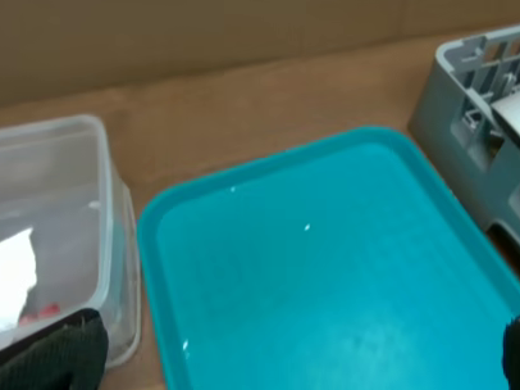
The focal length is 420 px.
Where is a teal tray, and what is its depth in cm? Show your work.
Pixel: (336, 293)
Edges: (144, 271), (509, 271)
Apparent size = 509 - 144 = 365 px
Actual size ≈ 32.8 cm
Depth = focal length * actual size / apparent size = 420 * 32.8 / 365 = 37.7 cm
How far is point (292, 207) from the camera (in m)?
0.43
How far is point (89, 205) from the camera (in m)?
0.42
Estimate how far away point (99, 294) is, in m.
0.27
